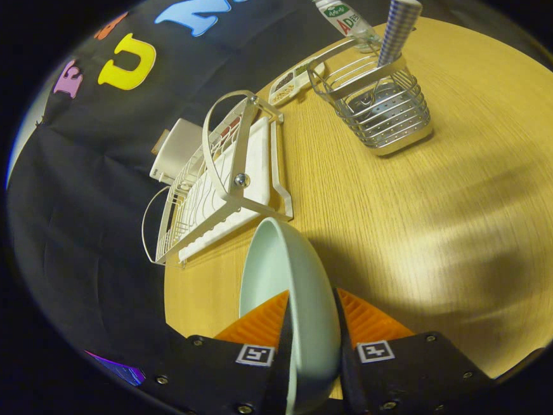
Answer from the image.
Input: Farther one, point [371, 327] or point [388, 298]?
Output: point [388, 298]
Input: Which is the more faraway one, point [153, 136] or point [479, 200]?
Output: point [153, 136]
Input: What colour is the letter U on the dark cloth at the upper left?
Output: Yellow
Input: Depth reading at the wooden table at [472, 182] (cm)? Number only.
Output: 10.6
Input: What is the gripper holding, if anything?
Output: The gripper is holding a pale green dish.
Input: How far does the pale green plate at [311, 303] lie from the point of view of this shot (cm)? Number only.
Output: 8.8
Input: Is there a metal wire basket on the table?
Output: Yes
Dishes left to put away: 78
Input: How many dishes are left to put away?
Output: There are 78 dishes left to put away.
